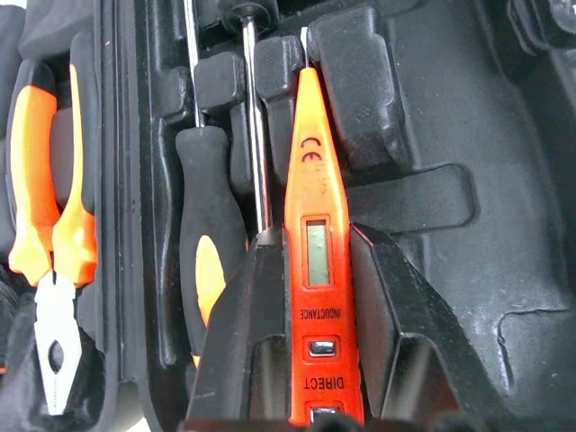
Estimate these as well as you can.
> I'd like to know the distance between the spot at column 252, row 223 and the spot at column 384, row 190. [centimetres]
About 4.3 centimetres.
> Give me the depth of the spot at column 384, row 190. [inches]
Around 4.3 inches.
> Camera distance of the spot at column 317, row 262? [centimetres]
I'd say 8.5 centimetres.
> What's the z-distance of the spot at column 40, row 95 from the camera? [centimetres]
I'd estimate 15.1 centimetres.
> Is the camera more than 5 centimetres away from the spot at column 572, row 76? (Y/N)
Y.
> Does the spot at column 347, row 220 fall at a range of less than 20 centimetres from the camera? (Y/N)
Y.
